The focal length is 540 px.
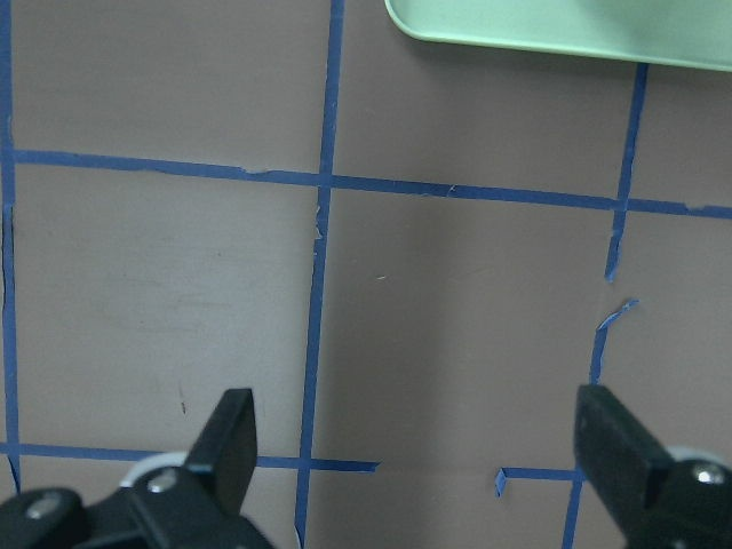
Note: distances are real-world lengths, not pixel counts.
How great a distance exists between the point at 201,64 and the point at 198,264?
151 millimetres

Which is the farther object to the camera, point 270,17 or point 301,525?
point 301,525

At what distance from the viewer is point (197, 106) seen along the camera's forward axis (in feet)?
1.322

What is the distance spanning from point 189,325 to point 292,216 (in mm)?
120

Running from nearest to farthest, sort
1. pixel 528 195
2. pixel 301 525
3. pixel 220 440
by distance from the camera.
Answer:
pixel 220 440 → pixel 528 195 → pixel 301 525

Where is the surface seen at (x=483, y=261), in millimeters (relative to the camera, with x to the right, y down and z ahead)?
(88, -9, 435)

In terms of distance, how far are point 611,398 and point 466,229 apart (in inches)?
11.97

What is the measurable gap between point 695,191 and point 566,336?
0.157 metres

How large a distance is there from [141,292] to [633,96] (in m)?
0.416

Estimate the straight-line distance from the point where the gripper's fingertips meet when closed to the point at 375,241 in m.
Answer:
0.276

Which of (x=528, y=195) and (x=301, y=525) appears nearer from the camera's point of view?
(x=528, y=195)

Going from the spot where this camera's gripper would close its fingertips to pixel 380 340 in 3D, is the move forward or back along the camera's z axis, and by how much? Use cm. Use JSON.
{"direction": "forward", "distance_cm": 28.1}

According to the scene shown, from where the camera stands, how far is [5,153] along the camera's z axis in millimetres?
400

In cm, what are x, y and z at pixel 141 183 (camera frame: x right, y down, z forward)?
(-17.9, -6.8, 40.8)

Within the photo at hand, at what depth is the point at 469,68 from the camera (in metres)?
0.409

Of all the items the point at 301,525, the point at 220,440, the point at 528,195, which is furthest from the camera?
the point at 301,525

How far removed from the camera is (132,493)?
96mm

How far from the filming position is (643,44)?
41.0cm

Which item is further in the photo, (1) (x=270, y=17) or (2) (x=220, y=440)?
(1) (x=270, y=17)

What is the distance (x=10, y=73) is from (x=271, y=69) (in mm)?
191

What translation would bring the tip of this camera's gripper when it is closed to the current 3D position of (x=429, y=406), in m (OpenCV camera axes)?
(0.034, 0.075, 0.293)

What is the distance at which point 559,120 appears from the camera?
41.9cm

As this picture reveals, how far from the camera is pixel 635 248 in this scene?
1.444ft

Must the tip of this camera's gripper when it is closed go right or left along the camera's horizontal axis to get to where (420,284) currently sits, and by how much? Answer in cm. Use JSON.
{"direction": "right", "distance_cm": 2.5}

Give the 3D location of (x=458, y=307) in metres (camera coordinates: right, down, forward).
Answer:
(0.068, 0.028, 0.440)

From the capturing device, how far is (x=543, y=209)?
16.95 inches

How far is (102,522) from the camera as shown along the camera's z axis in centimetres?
9.6
